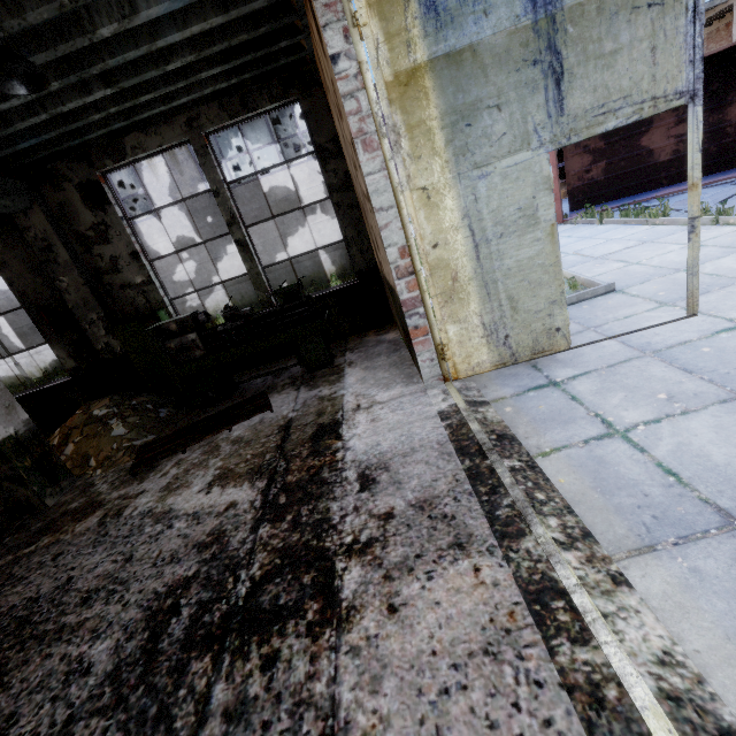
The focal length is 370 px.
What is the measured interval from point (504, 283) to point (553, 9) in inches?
89.2

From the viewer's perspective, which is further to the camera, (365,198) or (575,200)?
(575,200)

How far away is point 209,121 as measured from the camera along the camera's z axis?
20.1ft

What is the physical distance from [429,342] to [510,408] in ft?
3.78

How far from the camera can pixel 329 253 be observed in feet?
54.2

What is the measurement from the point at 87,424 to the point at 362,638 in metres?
6.05

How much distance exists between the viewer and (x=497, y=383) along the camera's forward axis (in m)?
4.30

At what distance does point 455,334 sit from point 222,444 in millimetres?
3346

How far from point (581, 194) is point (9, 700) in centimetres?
1612

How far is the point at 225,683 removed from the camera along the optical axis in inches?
82.4

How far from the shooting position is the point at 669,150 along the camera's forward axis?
11.1 m

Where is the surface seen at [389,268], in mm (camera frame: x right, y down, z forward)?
(244, -1141, 4223)

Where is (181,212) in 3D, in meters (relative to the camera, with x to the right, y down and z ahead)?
(-7.93, -6.61, 15.61)

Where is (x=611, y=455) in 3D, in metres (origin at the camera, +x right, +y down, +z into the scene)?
(1.86, 0.67, 2.82)

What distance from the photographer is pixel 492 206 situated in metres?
3.67

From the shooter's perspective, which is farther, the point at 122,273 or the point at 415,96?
the point at 122,273

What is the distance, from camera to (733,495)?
2254mm

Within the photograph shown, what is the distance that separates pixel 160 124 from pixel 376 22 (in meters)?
4.71

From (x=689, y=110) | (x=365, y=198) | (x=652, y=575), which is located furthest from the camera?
(x=365, y=198)

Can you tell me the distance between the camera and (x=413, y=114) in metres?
3.40

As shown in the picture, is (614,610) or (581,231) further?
(581,231)

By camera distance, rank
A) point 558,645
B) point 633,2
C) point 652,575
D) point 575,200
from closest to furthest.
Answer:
point 558,645, point 652,575, point 633,2, point 575,200

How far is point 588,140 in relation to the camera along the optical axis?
464 inches
